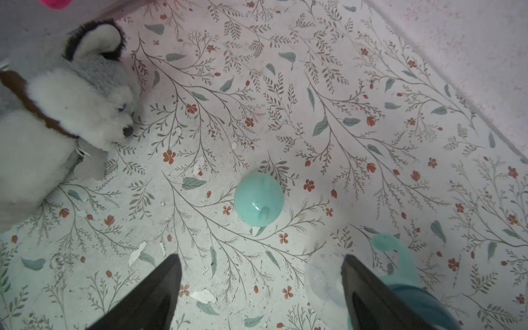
How far left or right should I steer the arm to line up with the grey plush dog?
A. left by 184 millimeters B. right by 184 millimeters
Answer: A. left by 184 millimeters
How much further along its pointing direction must the tool tip go to reach the level of the grey plush dog?
A. 87 millimeters B. 57 millimeters C. 134 millimeters
Answer: C. 134 millimeters
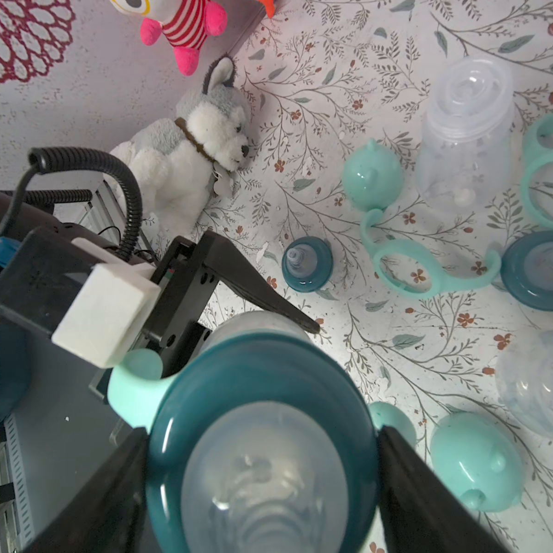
How far left or right should I steer the arm to line up with the plush dog near <185, 152>?
A. left by 112 millimeters B. right by 112 millimeters
Answer: A. left by 112 millimeters
How much further along its pointing direction must the tool tip go to reach the level of the plush dog near <185, 152>?
A. 232 millimeters B. 138 millimeters C. 390 millimeters
Answer: C. 390 millimeters
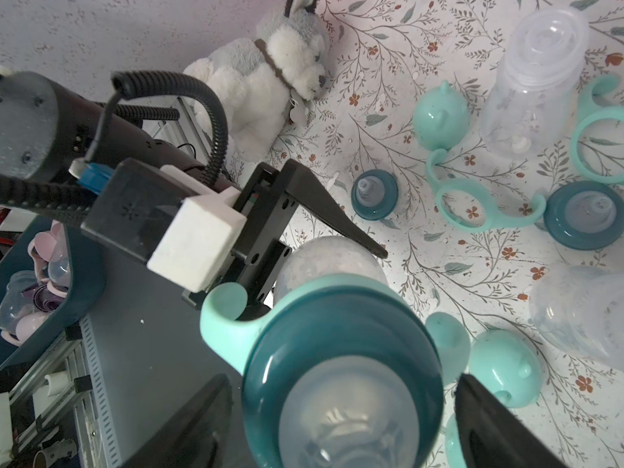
How far left or right should I steer the arm to line up with the collar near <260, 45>?
A. left by 123 millimeters B. right by 123 millimeters
Answer: A. left by 123 millimeters
How much further along its pointing direction must the tool tip go to reach the level of the plush dog near <260, 73>?
A. 190 millimeters B. 379 millimeters C. 269 millimeters D. 536 millimeters
Answer: B. 379 millimeters
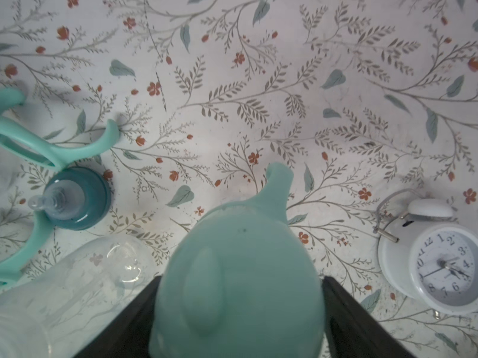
How far left or right should I steer the arm to line up with the white alarm clock?
A. left by 193 millimeters B. right by 193 millimeters
Answer: B. right by 193 millimeters
How much further along its pointing direction must the tool tip go to reach the level of the white alarm clock?
A. 23 millimeters B. 86 millimeters C. 45 millimeters D. 164 millimeters
Answer: B. 86 millimeters
